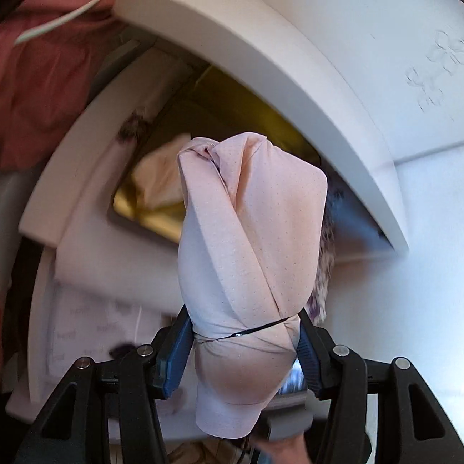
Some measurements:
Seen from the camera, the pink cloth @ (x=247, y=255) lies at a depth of 9 cm.
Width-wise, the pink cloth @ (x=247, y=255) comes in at 6 cm.
